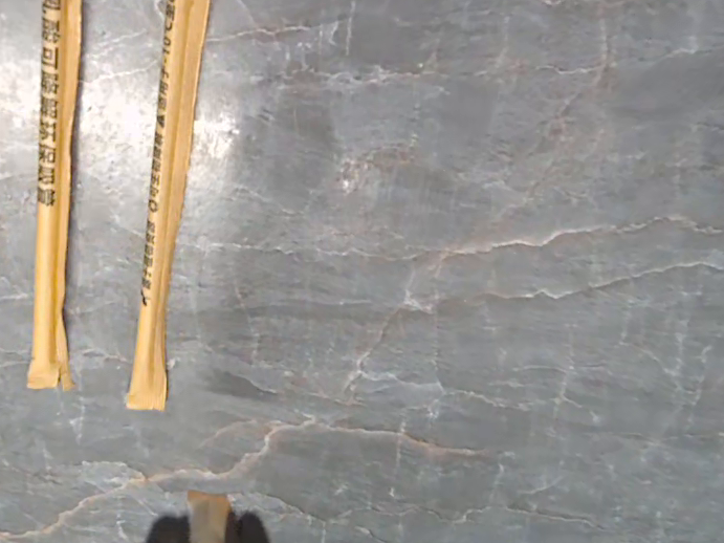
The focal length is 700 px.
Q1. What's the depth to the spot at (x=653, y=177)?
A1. 230 mm

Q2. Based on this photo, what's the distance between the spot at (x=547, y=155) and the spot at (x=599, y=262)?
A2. 44 mm

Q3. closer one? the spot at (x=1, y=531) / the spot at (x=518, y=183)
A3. the spot at (x=518, y=183)

